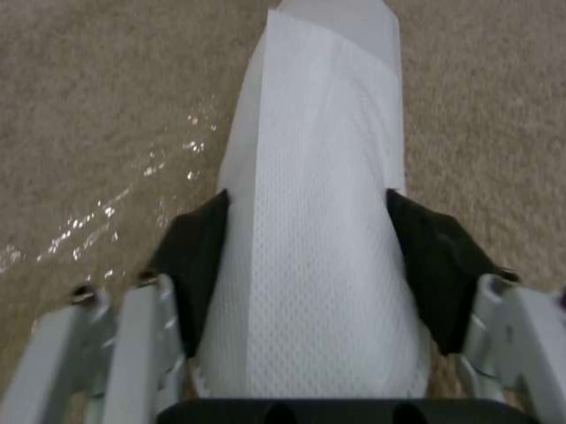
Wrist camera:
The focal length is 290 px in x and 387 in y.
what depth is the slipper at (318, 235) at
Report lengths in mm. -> Estimated at 102 mm.
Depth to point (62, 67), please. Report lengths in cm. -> I'd say 20.3 cm.
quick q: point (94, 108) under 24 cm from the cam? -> yes
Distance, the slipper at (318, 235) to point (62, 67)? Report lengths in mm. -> 213 mm
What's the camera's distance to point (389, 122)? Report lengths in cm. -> Close to 15.4 cm.
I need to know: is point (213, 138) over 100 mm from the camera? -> yes
